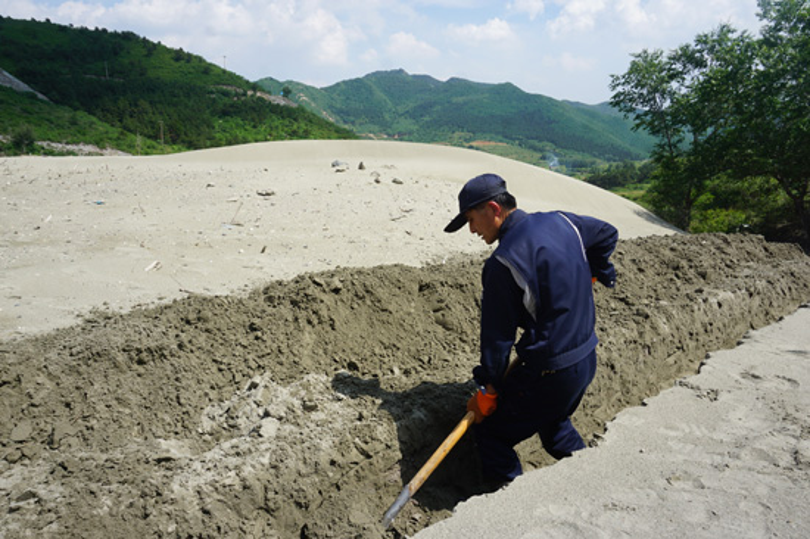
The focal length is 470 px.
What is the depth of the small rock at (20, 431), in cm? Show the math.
Edge pixels: (10, 432), (31, 432)
Real size ≈ 13.1 cm
Apparent size = 31 - 10 = 21 px
Depth = focal length · real size / apparent size = 470 · 13.1 / 21 = 293.2 cm
